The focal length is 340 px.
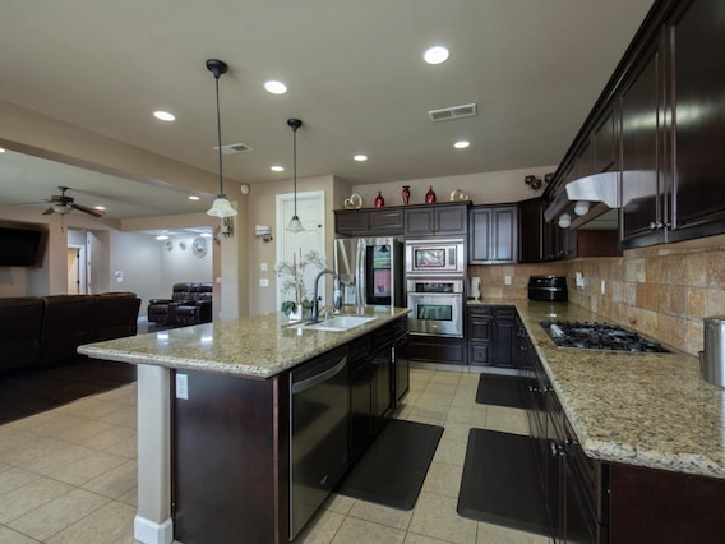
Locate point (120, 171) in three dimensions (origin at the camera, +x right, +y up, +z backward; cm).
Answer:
(-268, 111, -391)

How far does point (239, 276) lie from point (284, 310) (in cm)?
288

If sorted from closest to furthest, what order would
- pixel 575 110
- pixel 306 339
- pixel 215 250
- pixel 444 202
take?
pixel 306 339
pixel 575 110
pixel 444 202
pixel 215 250

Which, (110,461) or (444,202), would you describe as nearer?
(110,461)

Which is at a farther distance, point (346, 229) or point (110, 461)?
point (346, 229)

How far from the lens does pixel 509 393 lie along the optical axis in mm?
3672

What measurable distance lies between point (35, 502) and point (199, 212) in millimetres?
7364

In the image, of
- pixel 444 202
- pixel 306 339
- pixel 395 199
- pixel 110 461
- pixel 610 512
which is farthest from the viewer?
pixel 395 199

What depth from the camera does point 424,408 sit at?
337cm

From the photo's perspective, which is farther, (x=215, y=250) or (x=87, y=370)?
(x=215, y=250)

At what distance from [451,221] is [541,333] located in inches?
104

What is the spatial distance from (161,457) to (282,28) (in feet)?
7.91

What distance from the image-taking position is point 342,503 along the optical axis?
6.61ft

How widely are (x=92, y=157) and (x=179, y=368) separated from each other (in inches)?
121

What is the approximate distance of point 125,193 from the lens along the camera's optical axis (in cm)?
648

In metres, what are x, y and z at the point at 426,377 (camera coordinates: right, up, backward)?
(0.83, -1.34, -4.36)

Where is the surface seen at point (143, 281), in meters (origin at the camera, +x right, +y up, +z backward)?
(-6.56, -0.28, -10.55)

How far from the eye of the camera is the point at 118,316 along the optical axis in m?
5.77

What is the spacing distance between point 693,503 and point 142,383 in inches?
82.2

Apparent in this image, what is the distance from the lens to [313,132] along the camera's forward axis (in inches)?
138

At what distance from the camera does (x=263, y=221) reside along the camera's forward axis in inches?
219

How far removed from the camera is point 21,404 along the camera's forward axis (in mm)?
3586

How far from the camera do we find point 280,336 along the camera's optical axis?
2.14 meters
